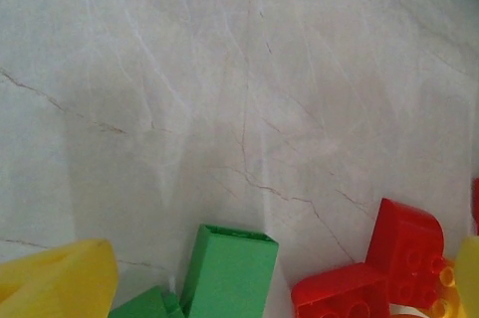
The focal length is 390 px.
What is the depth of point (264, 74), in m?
0.180
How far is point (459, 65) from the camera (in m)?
0.233
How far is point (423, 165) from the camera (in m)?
0.220
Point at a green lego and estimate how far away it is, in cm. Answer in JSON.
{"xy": [231, 268], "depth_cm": 15.6}
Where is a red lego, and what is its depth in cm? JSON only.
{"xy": [405, 244], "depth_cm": 18.9}
